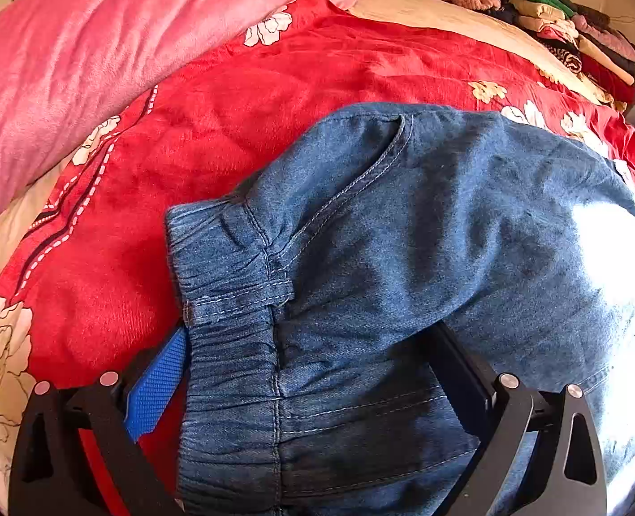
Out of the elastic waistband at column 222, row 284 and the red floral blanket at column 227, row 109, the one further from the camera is the red floral blanket.
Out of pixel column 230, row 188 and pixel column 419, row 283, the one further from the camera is pixel column 230, row 188.
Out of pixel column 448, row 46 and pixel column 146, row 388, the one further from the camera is pixel column 448, row 46.
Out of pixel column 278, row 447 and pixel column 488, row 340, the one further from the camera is pixel column 488, row 340.
